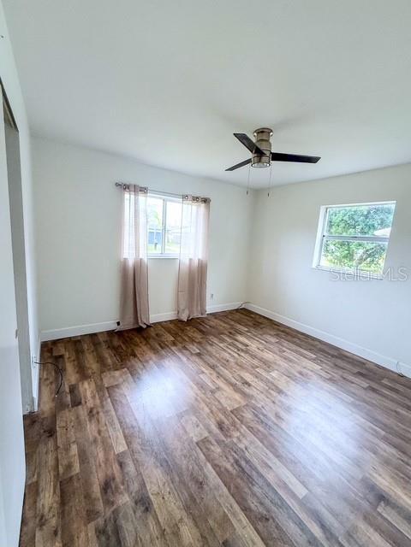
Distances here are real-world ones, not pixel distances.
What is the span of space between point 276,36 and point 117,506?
2.56 m

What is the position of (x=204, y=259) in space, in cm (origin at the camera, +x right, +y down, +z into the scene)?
(-2, -25, 397)

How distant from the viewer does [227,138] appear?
2258 millimetres

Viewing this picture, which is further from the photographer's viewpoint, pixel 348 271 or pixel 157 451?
pixel 348 271

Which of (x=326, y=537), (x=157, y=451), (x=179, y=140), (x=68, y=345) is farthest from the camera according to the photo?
(x=68, y=345)

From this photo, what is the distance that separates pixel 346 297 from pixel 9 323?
363 centimetres

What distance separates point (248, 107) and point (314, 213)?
2328mm

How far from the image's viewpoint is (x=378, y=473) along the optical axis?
1.50 meters

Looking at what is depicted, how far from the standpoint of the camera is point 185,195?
144 inches

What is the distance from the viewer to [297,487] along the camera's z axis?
1.37 meters

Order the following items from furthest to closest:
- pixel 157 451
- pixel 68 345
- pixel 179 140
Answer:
pixel 68 345 → pixel 179 140 → pixel 157 451

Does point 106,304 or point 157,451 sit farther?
point 106,304

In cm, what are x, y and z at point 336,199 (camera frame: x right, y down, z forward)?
(189, -107, 327)

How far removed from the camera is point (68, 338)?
3.02 meters

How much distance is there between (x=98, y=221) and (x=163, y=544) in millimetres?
3064

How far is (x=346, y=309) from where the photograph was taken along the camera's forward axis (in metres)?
3.21

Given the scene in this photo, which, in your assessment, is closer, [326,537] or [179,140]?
[326,537]

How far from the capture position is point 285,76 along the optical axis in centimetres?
137

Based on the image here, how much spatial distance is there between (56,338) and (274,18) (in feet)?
11.8

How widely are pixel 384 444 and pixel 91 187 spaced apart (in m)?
3.94

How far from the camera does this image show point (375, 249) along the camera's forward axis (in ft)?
9.68

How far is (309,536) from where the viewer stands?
3.75 feet

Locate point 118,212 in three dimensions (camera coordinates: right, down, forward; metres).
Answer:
(-1.22, -0.86, 3.16)
